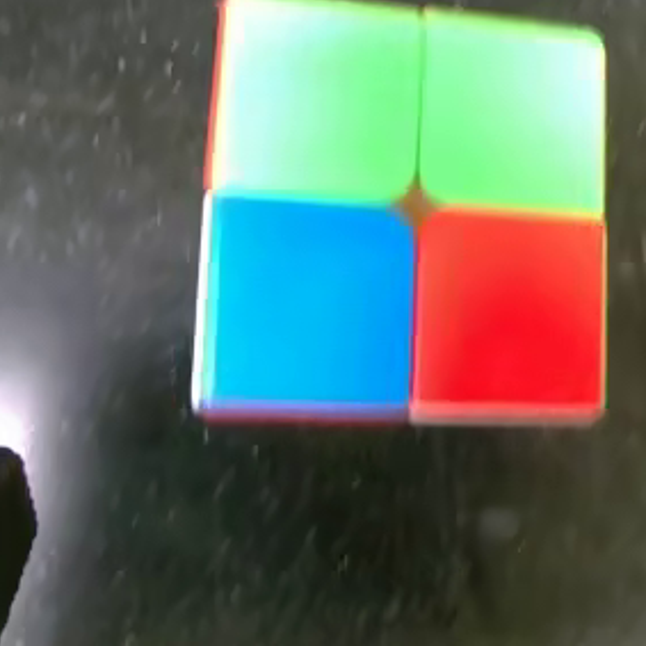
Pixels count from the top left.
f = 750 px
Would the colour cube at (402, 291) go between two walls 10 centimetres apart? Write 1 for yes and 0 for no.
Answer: 1
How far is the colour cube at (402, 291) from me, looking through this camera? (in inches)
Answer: 3.6 inches
